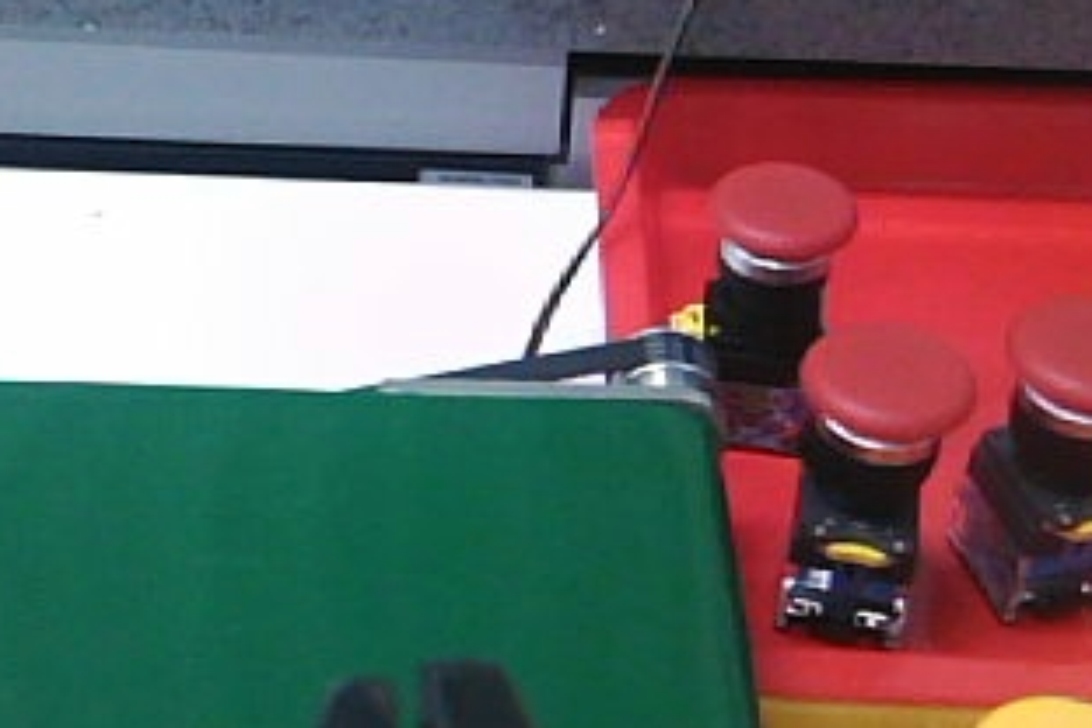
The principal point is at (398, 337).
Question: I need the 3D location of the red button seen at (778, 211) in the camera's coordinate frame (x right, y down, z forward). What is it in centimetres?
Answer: [9.6, -3.2, 43.5]

